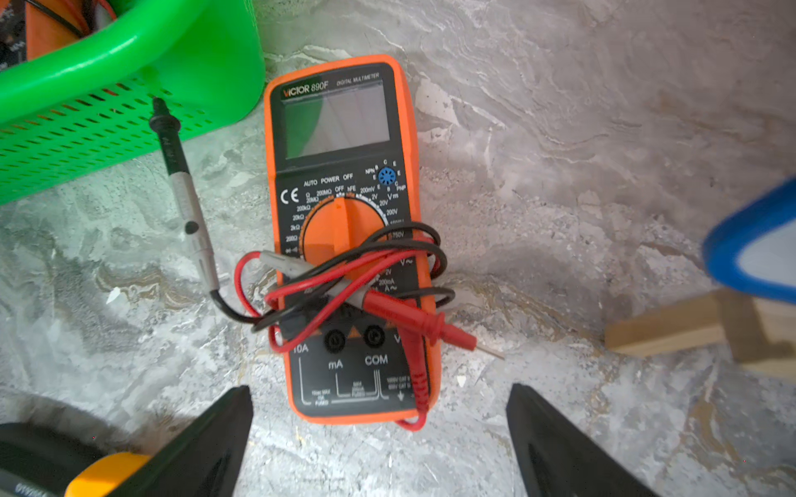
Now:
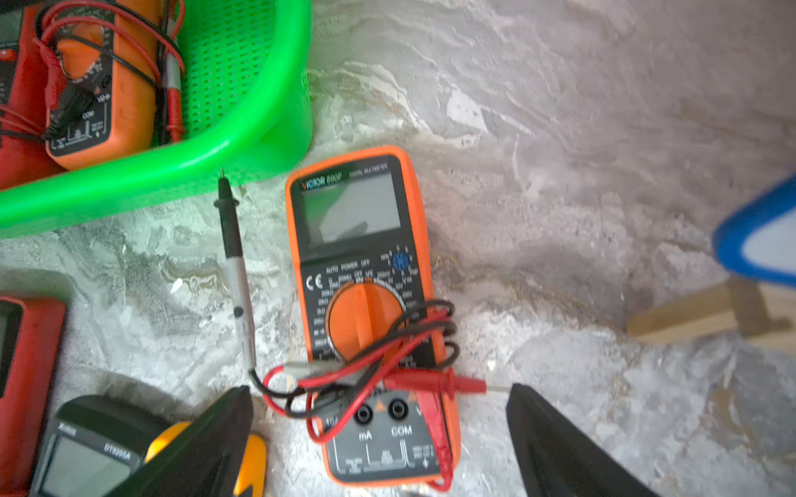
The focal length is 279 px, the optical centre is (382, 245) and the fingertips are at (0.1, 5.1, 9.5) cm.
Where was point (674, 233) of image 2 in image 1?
[653, 235]
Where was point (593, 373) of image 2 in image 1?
[569, 388]
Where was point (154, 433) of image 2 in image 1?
[81, 466]
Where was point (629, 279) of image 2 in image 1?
[608, 285]
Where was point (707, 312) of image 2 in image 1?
[692, 324]
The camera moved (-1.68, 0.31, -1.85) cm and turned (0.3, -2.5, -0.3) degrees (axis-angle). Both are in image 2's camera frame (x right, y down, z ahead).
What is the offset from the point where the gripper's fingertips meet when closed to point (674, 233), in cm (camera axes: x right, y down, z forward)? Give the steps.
In image 1: (653, 235)
Lens distortion: small
With the camera's turn undone = (653, 235) rotated by (-0.3, 2.5, 0.3) degrees = (678, 238)
Shift in y = 238 - 233 = 5 px, too small to triangulate
Estimated depth ≈ 17.0 cm
Right of the camera = (x - centre x) × depth / focal length = (674 - 382) × 17.0 / 279 = 17.8 cm
Down from the camera = (y - centre y) × depth / focal length = (233 - 245) × 17.0 / 279 = -0.7 cm
Offset = (right, down, depth) - fingertips = (17.8, -0.7, 17.0) - (0.1, 5.1, 9.5) = (17.7, -5.8, 7.5) cm
Between the fingers? no
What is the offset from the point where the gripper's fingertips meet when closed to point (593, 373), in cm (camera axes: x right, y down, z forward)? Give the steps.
In image 1: (569, 388)
Lens distortion: small
With the camera's turn undone = (569, 388) rotated by (-0.3, 2.5, 0.3) degrees = (587, 395)
Shift in y = 395 - 373 = 22 px
Pixels from centre = 395 - 245 = 150 px
Depth = (focal length × move down - pixels from centre × move ahead) / shift = (279 × 0.31 - 150 × (-1.85)) / 22 = (86.49 - (-277.5)) / 22 = 363.99 / 22 = 16.5 cm
Right of the camera ≈ 12.6 cm
Down from the camera ≈ 7.1 cm
Offset = (right, down, depth) - fingertips = (12.6, 7.1, 16.5) - (0.1, 5.1, 9.5) = (12.5, 2.0, 7.0) cm
Between the fingers? no
